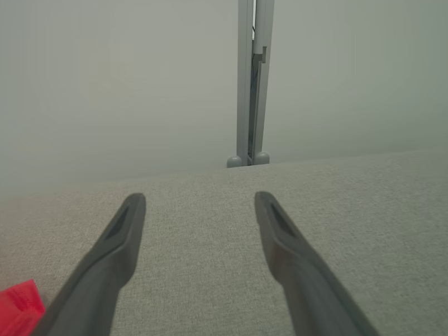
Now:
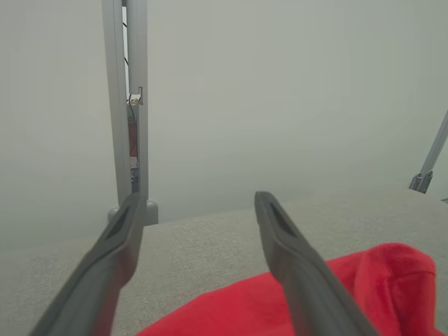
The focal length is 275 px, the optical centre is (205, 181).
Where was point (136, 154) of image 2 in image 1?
[254, 110]
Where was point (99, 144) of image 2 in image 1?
[226, 101]
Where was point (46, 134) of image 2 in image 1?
[187, 93]
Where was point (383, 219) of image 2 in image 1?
out of view
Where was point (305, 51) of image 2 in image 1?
[435, 0]
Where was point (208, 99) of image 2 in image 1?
[326, 57]
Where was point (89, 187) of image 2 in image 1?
[215, 138]
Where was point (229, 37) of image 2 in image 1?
out of view
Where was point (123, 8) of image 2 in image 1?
out of view
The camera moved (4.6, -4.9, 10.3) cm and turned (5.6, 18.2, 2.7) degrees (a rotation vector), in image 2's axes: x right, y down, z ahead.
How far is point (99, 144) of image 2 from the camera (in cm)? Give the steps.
Same point in image 1: (226, 101)
Lens distortion: small
Without the rotation = (226, 101) rotated by (-5.6, -18.2, -2.7) degrees = (135, 129)
Disparity in x = 135 - 99 = 36 px
Pixels from centre = 135 - 205 = -70 px
Depth = (focal length * move right - pixels from centre * move ahead) / disparity = (275 * 4.6 - (-70) * 10.3) / 36 = (1265 - (-721)) / 36 = 1986 / 36 = 55.2 cm
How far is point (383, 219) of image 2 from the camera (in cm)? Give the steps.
Same point in image 1: out of view, so can't triangulate
Depth: about 43.6 cm
